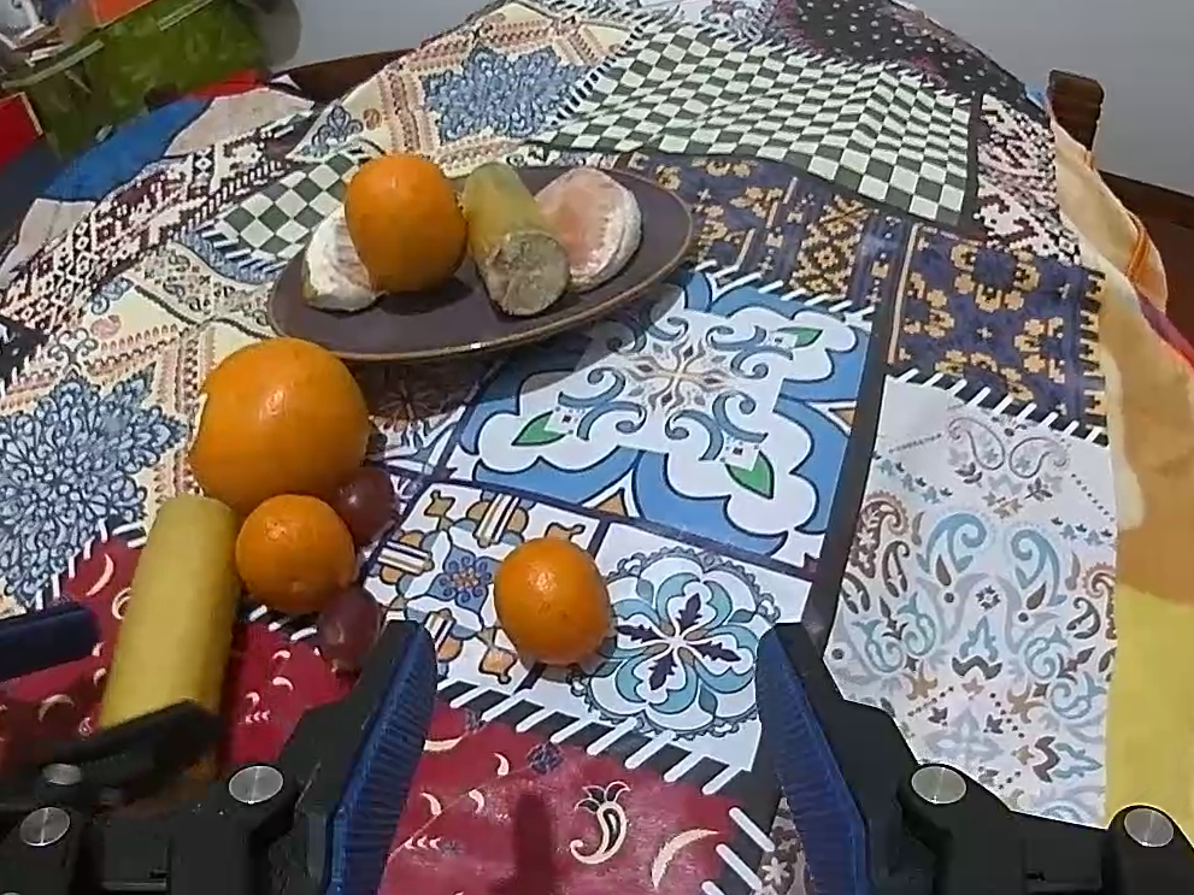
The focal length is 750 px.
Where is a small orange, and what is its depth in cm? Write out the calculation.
Pixel: (550, 601)
Edge pixels: (522, 543), (584, 667)
Span in the image = √((584 - 522)² + (667 - 543)²) = 139 px
Real span ≈ 3.6 cm
Depth = focal length × real span / span in the image = 750 × 3.6 / 139 = 19.4 cm
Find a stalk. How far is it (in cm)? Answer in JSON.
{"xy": [174, 616], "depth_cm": 18.5}
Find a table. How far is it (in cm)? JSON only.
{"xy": [975, 505], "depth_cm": 22.8}
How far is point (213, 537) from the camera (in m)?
0.21
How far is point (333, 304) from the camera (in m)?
0.31
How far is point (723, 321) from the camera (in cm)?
28.2
